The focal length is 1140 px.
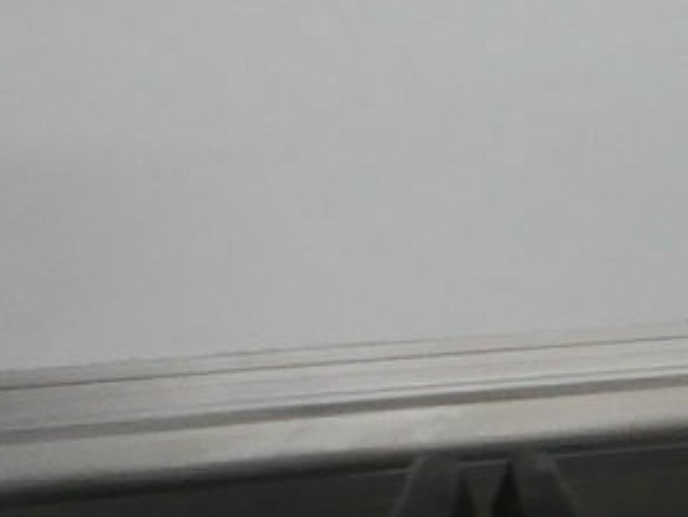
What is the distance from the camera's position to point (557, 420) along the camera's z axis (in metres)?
0.181

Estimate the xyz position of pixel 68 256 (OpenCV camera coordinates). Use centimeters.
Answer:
(-4.1, -0.1, 17.8)

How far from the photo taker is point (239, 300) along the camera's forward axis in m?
0.179

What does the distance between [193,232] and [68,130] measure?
0.079ft

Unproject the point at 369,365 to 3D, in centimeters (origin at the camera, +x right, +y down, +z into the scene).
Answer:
(0.4, 1.7, 18.0)

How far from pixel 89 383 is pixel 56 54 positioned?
0.165 feet

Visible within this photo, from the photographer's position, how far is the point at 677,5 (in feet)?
0.620

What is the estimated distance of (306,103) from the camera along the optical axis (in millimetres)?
183

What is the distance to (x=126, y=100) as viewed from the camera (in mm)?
181

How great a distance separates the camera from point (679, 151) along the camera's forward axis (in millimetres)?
187

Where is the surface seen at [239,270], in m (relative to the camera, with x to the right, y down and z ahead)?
(-0.016, 0.002, 0.180)

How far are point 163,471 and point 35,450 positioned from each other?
0.71 inches

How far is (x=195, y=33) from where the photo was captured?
0.183 metres

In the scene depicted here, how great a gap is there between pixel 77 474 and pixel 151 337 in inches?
0.86

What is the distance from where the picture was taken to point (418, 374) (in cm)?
18.1

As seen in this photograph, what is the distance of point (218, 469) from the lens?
0.175m

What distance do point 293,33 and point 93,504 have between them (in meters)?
0.077

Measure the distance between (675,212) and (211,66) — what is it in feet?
0.260
